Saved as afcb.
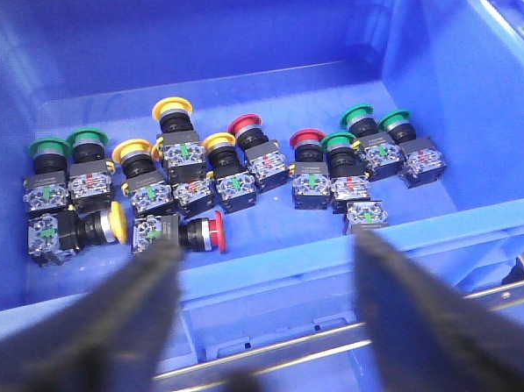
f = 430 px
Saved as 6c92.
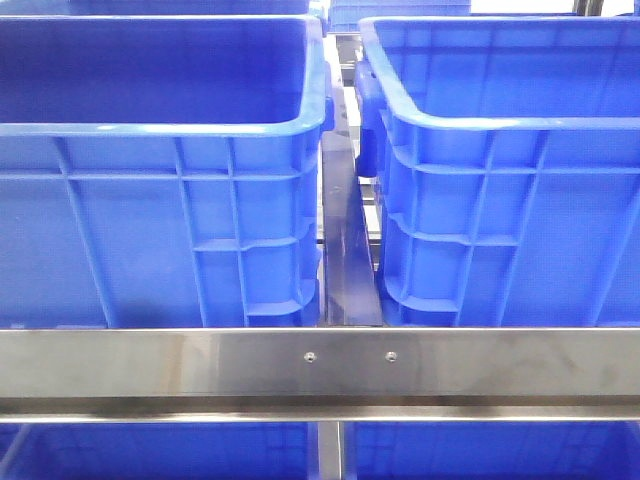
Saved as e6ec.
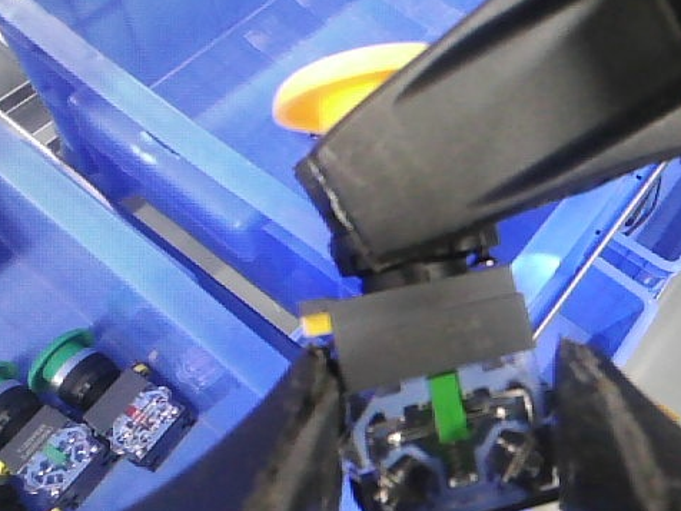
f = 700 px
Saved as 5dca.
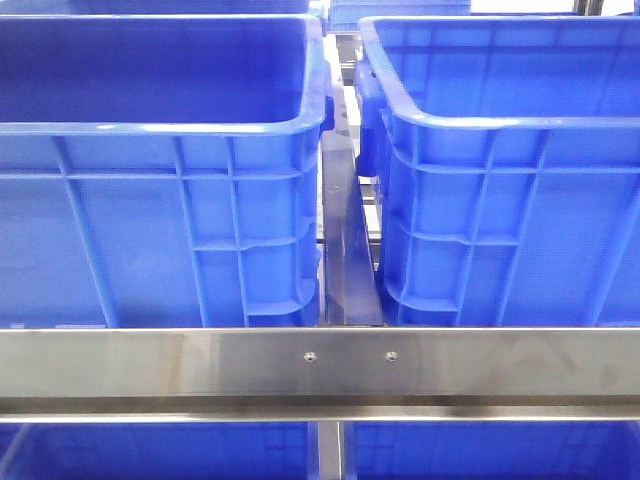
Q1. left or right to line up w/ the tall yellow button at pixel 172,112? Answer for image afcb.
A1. left

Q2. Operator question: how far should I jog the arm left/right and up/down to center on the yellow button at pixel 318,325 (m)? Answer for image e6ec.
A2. left by 0.020 / up by 0.018

